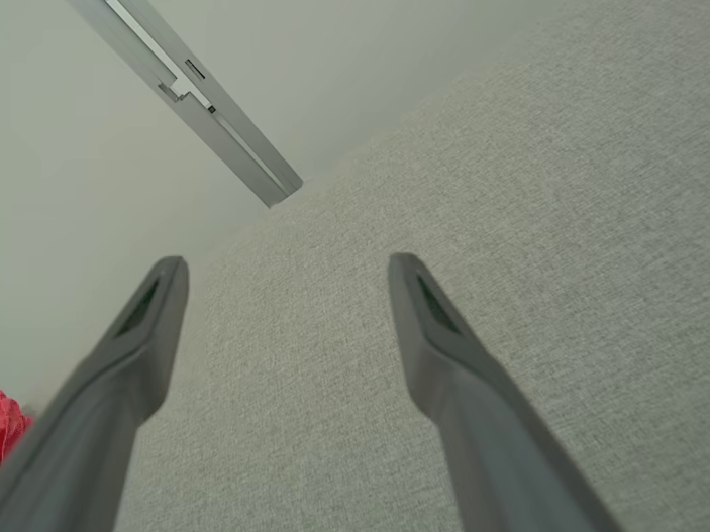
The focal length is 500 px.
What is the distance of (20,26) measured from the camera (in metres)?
0.600

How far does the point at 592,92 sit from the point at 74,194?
74.2cm

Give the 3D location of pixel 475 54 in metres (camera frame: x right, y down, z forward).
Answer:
(0.165, -0.293, 0.706)

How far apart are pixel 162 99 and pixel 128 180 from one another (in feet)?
0.491

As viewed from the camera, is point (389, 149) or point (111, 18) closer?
point (389, 149)

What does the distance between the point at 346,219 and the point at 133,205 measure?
0.542m

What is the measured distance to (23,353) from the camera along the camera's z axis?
36.83 inches

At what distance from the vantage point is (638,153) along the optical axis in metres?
0.260

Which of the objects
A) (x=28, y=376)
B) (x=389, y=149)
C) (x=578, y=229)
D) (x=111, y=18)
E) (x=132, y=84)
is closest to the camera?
(x=578, y=229)

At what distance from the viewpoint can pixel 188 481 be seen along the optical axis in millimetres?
289

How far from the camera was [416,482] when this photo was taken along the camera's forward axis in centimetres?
21.7

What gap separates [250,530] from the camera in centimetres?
24.5

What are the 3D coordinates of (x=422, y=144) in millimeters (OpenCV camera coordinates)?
(51, -92, 389)

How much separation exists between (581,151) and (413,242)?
100mm

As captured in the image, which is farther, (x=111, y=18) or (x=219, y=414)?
(x=111, y=18)

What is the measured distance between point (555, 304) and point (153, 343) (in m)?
0.192

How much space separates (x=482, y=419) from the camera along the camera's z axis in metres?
0.078

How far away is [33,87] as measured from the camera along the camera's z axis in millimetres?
648

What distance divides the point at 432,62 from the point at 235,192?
0.353m

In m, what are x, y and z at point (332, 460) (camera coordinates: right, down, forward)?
(-0.011, 0.092, 0.245)

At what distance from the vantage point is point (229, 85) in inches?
27.10

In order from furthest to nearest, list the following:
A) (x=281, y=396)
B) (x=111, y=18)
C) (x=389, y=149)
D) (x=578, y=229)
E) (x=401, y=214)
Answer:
(x=111, y=18)
(x=389, y=149)
(x=401, y=214)
(x=281, y=396)
(x=578, y=229)

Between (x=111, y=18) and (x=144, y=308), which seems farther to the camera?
(x=111, y=18)
